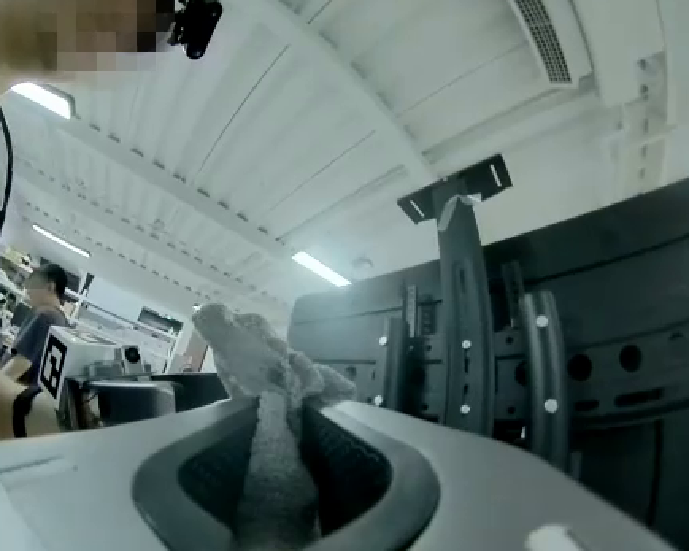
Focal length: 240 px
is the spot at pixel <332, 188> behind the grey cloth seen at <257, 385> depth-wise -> Yes.
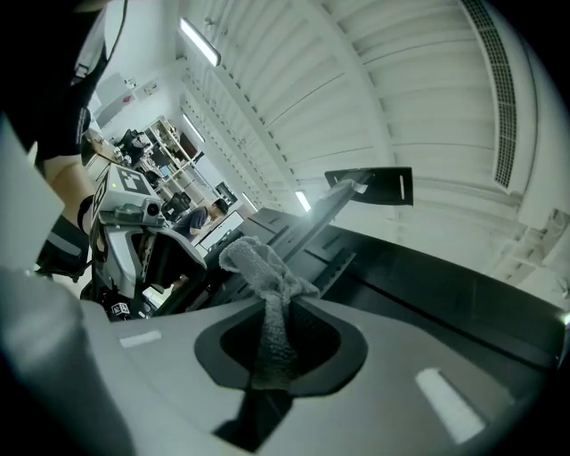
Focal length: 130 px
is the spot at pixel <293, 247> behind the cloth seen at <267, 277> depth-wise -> Yes.
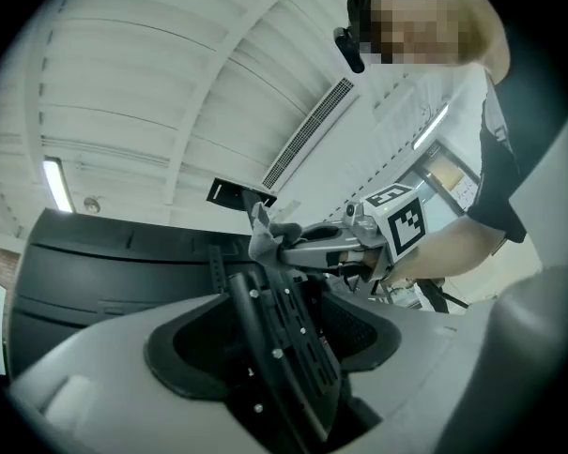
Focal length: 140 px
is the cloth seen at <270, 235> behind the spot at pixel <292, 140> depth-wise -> No.
